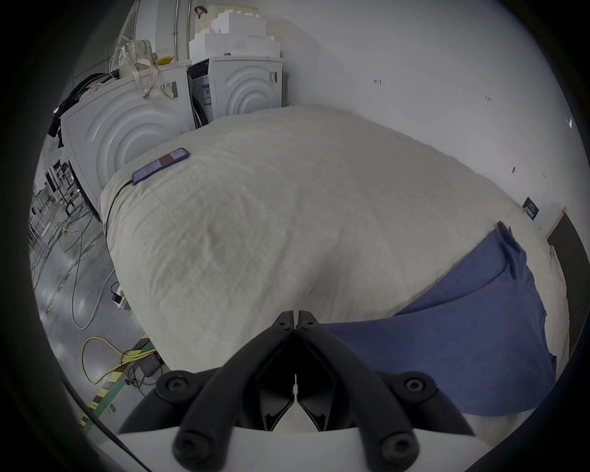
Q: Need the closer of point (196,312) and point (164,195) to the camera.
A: From the camera's viewpoint, the closer of point (196,312) and point (164,195) is point (196,312).
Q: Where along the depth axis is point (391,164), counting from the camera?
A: The picture puts point (391,164) at a depth of 36.4 centimetres.
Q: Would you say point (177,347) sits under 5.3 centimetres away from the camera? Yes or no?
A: no
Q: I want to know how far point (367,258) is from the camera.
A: From the lens, point (367,258) is about 19.5 centimetres away.
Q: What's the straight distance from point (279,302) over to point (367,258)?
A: In the real scene, point (279,302) and point (367,258) are separated by 11.3 centimetres, point to point.
